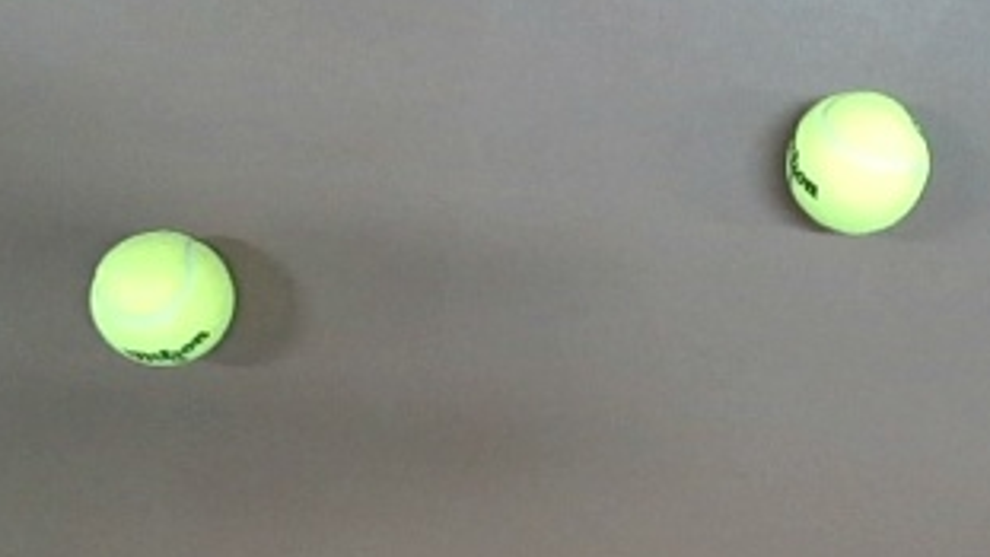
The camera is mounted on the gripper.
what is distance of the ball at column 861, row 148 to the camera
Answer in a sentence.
The distance from the camera to the ball at column 861, row 148 is 578 millimeters.

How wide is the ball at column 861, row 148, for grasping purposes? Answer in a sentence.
The span of the ball at column 861, row 148 from edge to edge is 66 millimeters.

